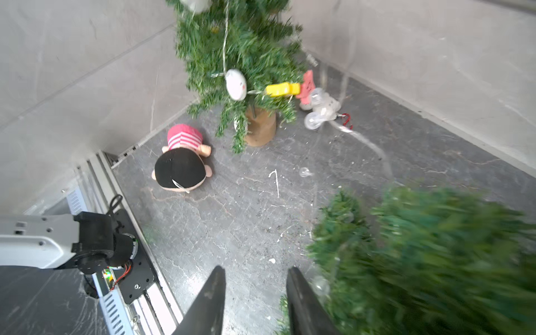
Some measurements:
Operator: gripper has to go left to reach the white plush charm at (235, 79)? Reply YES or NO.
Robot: YES.
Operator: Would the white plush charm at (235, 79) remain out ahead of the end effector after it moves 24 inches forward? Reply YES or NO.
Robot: NO.
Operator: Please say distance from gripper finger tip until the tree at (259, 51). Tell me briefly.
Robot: Something like 11.1 inches.
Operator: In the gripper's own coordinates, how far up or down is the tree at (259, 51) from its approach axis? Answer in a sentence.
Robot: Move the gripper 4.2 inches up.
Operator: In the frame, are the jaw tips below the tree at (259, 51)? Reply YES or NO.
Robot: YES.
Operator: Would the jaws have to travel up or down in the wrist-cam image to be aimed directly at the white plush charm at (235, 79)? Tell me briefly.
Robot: Up in the wrist-cam view.
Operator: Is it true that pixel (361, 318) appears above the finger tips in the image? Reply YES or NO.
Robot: NO.
